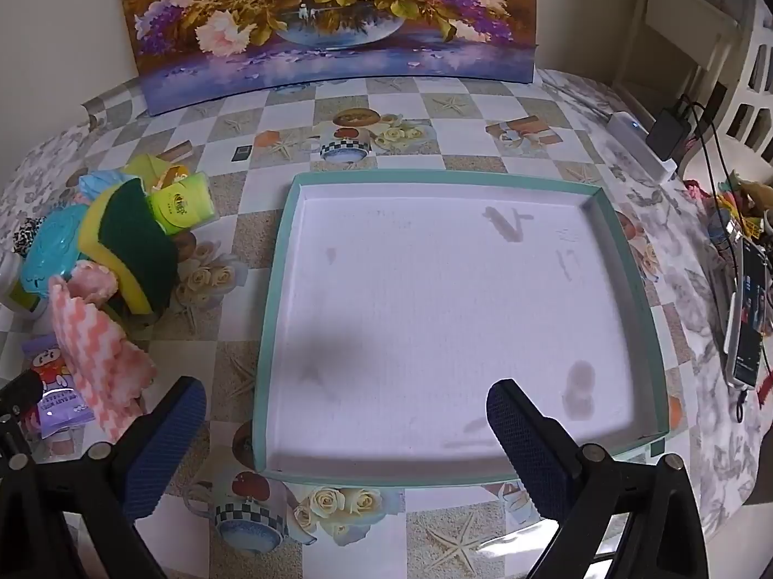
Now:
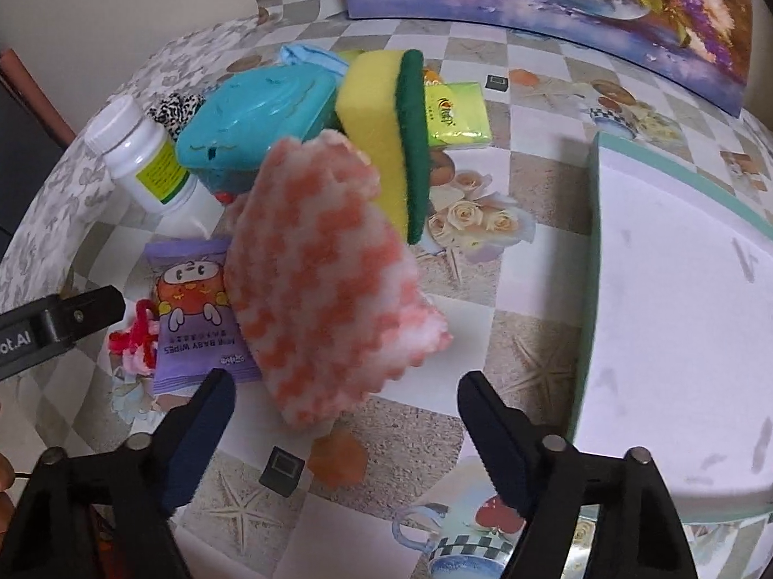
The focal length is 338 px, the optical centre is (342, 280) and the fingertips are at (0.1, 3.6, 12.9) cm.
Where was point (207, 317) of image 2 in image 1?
[59, 383]
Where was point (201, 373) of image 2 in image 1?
[65, 420]
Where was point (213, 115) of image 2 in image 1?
[35, 254]
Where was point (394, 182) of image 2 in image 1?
[125, 279]
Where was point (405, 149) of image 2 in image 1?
[121, 259]
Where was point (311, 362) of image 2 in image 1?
[107, 399]
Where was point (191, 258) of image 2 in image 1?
[46, 348]
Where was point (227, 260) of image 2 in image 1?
[59, 346]
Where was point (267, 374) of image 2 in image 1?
[94, 411]
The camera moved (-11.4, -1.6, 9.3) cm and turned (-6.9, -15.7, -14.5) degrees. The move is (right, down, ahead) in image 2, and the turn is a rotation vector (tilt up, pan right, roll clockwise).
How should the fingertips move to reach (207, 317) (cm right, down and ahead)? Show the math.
Match in image 1: (59, 383)
Lens distortion: too large to triangulate
Depth by eye: about 17.0 cm
Right of the camera: about -7.2 cm
Down from the camera: about 2.0 cm
From the fingertips = (right, down, depth) - fingertips = (-7.2, 2.0, 17.0) - (0.1, 3.6, 12.9) = (-7.3, -1.6, 4.1) cm
If I closed now, would that point be between the fingertips? no
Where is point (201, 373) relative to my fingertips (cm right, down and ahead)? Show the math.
Match in image 1: (65, 420)
Lens distortion: too large to triangulate
Depth by eye: about 17.2 cm
Right of the camera: about -7.9 cm
Down from the camera: about 5.2 cm
From the fingertips = (right, down, depth) - fingertips = (-7.9, 5.2, 17.2) - (0.1, 3.6, 12.9) = (-8.0, 1.6, 4.3) cm
If I closed now, would that point be between the fingertips? no
